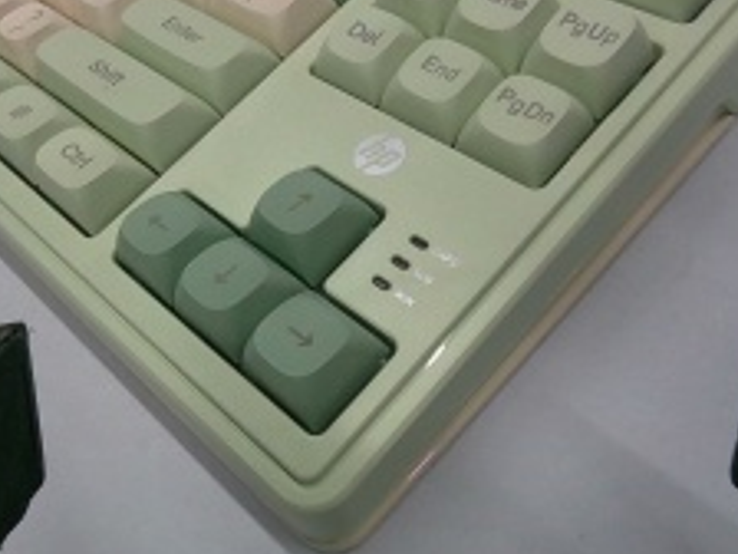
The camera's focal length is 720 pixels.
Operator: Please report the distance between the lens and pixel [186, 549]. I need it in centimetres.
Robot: 12.4
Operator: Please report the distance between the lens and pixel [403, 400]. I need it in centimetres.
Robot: 11.2
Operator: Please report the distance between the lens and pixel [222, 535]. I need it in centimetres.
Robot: 12.5
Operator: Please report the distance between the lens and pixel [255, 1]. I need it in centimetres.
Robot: 15.8
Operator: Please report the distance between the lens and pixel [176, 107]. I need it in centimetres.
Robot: 14.6
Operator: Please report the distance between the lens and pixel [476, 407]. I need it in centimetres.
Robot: 12.9
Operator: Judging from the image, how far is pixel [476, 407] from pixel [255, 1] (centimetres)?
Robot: 9.9
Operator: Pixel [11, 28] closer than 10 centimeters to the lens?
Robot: Nope
